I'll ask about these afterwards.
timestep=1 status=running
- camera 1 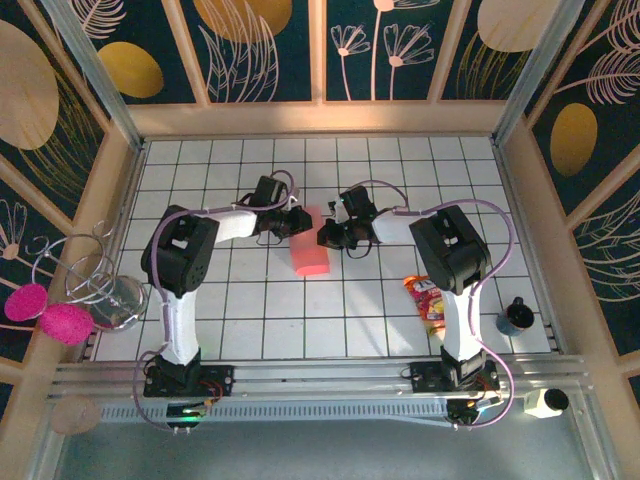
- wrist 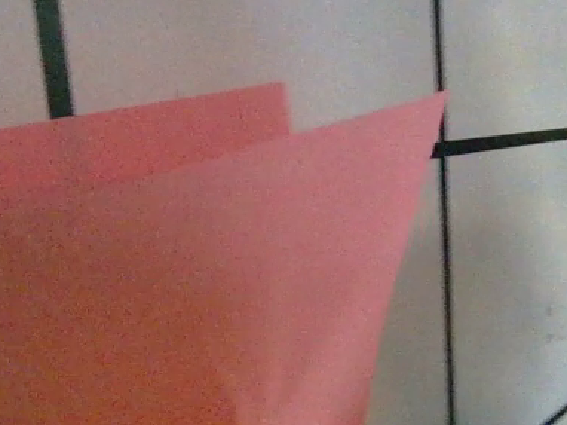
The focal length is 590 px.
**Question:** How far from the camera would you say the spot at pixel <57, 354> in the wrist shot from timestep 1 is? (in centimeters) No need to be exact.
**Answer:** 8

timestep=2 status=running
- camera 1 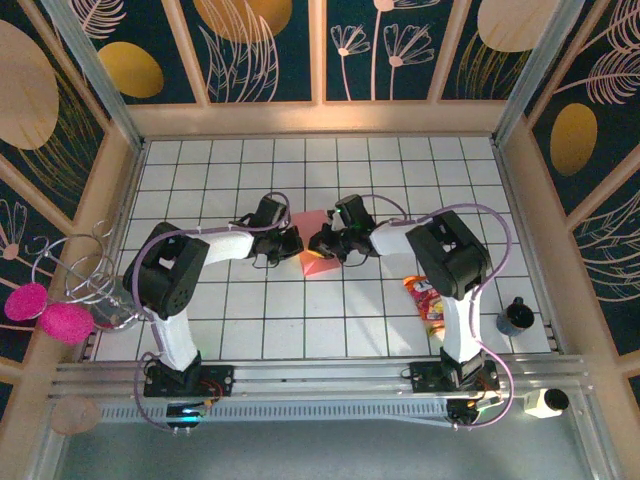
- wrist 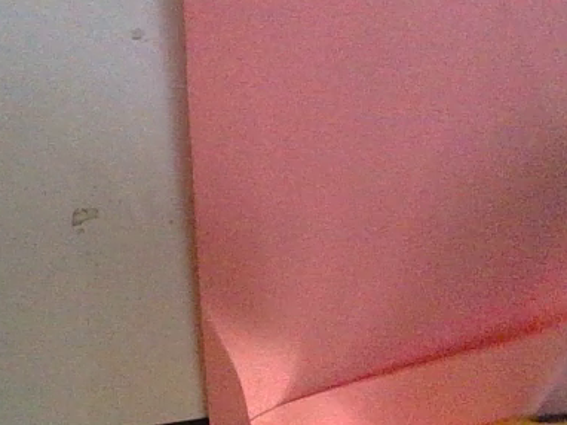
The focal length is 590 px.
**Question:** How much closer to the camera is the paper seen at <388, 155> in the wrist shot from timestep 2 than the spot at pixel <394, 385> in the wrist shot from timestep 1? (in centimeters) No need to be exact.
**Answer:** 4

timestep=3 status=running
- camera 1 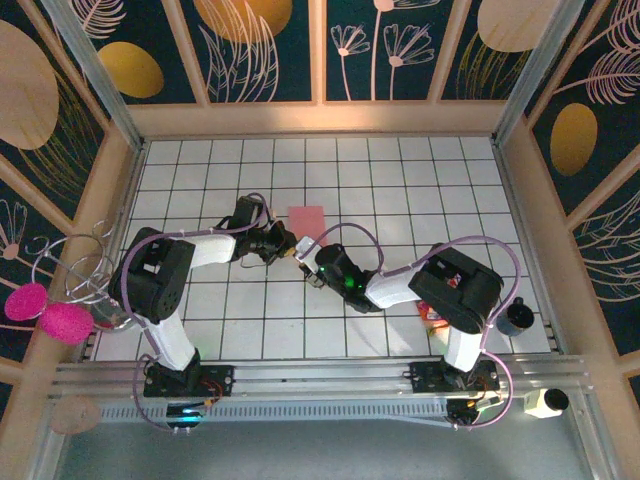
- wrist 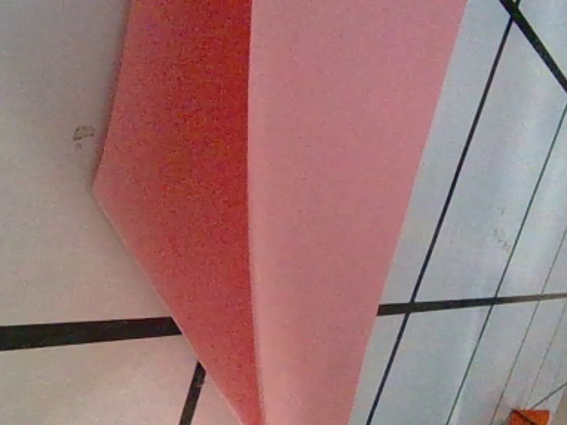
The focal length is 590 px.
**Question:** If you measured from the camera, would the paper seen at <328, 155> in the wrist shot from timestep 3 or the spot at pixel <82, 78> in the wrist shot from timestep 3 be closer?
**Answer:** spot at pixel <82, 78> in the wrist shot from timestep 3

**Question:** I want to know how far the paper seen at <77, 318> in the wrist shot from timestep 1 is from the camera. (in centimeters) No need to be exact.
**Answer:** 8

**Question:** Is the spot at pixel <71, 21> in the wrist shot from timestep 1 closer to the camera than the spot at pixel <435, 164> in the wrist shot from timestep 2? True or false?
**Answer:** true

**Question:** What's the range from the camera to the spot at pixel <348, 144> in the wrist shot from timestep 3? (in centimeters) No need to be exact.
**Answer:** 13

